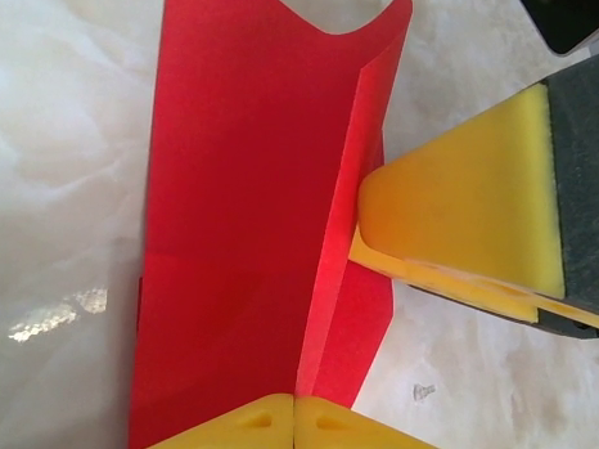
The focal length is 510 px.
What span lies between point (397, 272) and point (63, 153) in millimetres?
85

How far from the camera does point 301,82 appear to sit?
0.15 metres

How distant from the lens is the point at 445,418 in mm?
183

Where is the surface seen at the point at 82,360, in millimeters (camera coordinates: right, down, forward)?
(-43, 27, 98)

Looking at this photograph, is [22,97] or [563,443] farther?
[563,443]

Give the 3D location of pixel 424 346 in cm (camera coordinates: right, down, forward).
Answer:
(4.6, 4.4, 18.4)

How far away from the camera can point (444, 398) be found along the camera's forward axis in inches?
7.30

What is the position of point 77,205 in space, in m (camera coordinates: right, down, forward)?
(-0.046, -0.004, 0.104)

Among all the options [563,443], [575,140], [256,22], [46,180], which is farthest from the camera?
[563,443]

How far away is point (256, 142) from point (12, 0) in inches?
2.47

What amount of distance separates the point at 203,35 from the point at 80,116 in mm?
46

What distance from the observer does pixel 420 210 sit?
0.09 meters

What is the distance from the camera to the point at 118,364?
0.10 m

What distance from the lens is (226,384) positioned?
0.360ft

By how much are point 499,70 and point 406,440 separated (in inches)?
11.02

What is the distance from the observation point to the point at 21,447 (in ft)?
0.29

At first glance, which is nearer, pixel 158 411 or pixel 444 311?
pixel 158 411

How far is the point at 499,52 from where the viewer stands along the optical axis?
0.31m

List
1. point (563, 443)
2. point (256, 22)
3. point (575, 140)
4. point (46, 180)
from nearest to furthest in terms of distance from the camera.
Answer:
point (575, 140) → point (46, 180) → point (256, 22) → point (563, 443)

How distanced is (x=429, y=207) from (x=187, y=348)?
61 millimetres

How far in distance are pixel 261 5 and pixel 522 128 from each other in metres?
0.11

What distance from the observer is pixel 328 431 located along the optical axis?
7.5 cm

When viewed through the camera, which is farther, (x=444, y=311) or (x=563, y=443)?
(x=563, y=443)
